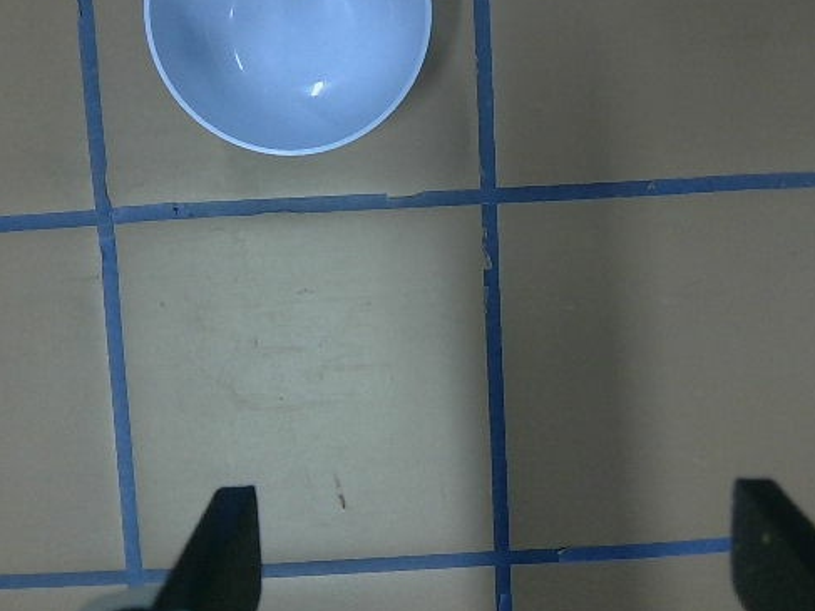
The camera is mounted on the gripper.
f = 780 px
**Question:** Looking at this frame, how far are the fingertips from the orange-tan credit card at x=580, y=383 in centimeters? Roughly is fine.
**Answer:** Not in view.

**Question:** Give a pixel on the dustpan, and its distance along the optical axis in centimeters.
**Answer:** Not in the image.

**Question:** Locate a blue bowl and estimate the distance from the camera (centimeters).
**Answer:** x=288, y=9, 46 cm

